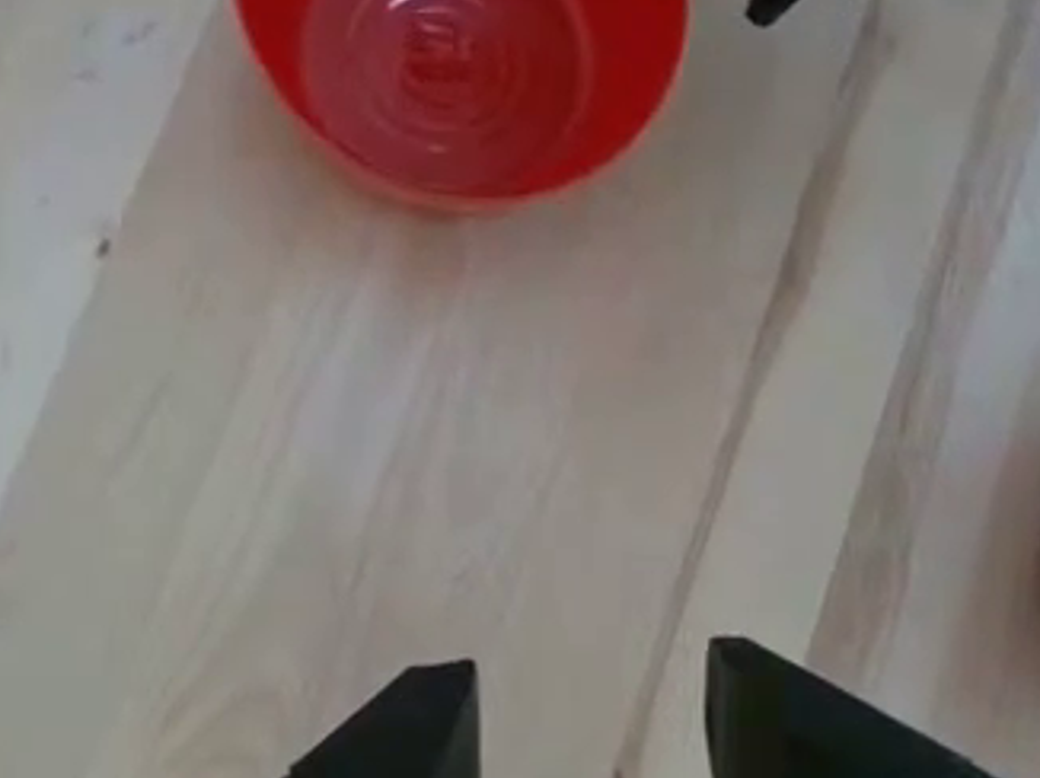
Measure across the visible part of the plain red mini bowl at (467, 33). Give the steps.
True size ≈ 11.4 cm
Edges: (260, 60), (677, 60)
Size in the image = 677 − 260 = 417 px
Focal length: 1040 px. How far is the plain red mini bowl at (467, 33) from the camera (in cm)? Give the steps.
Depth = focal length × true size / size in the image = 1040 × 11.4 / 417 = 28.4 cm
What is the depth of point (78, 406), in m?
0.280
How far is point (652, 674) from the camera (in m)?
0.306
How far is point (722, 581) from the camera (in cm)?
31.2
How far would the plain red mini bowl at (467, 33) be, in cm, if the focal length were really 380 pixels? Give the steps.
Depth = focal length × true size / size in the image = 380 × 11.4 / 417 = 10.4 cm
